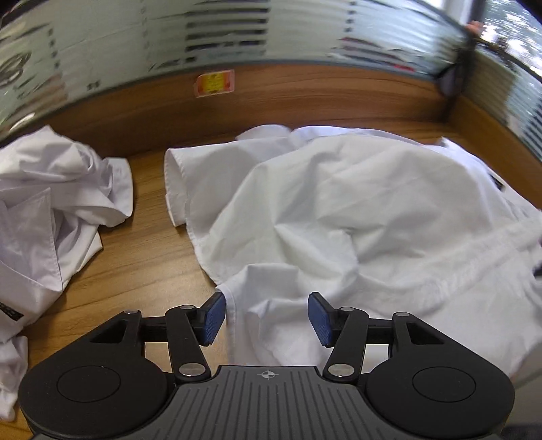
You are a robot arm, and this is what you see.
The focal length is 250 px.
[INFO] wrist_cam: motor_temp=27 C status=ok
Operator: does the camera sit more than 10 centimetres from the spot at x=176, y=182
Robot: Yes
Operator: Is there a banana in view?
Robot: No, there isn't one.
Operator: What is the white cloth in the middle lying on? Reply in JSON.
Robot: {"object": "white cloth", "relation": "on", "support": "wooden surface"}
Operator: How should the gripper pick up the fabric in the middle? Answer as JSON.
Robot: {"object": "white fabric", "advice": "pinch a raised fold gently and lift slowly so it doesn't snag or slip"}
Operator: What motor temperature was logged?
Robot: The logged motor temperature was 27 C.
